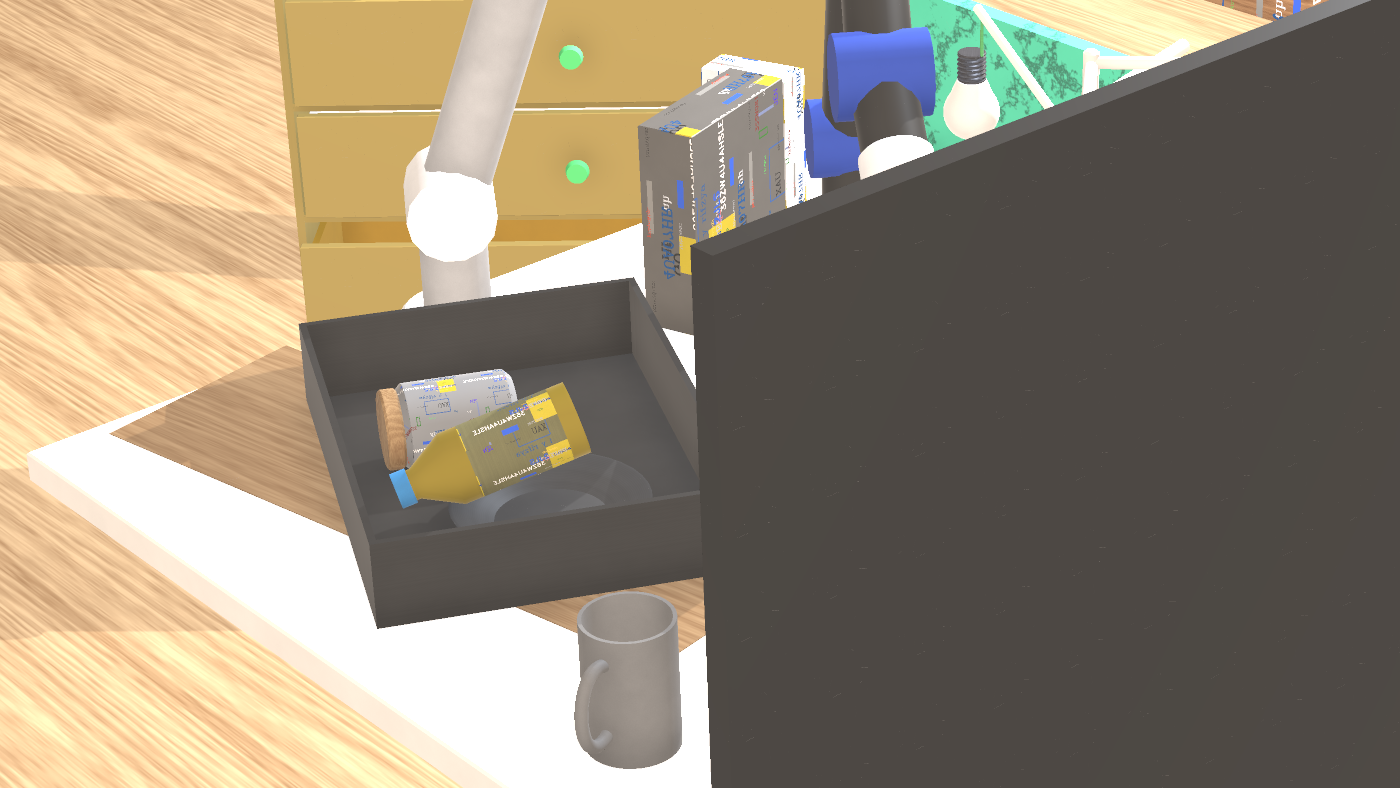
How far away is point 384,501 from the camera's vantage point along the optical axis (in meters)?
2.59

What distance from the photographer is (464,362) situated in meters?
2.78

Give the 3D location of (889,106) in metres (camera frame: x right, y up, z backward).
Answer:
(0.145, 0.221, -2.405)

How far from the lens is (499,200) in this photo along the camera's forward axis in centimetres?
363.3

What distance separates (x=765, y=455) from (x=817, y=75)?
170.3 centimetres

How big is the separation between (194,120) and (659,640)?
3.04 metres

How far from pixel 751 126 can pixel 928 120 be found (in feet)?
1.32

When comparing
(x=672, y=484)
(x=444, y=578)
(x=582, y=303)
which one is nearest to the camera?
(x=444, y=578)

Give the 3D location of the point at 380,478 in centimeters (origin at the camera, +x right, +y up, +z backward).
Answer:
(-26.8, -7.1, -262.6)

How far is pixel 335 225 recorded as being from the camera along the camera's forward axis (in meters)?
3.79

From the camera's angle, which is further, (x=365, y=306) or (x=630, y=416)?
(x=365, y=306)

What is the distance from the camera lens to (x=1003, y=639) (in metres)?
2.10

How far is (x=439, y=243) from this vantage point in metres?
2.77

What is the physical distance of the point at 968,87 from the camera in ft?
8.96

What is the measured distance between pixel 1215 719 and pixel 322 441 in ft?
2.66

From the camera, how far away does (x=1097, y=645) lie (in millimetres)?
2177

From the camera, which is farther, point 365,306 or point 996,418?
point 365,306
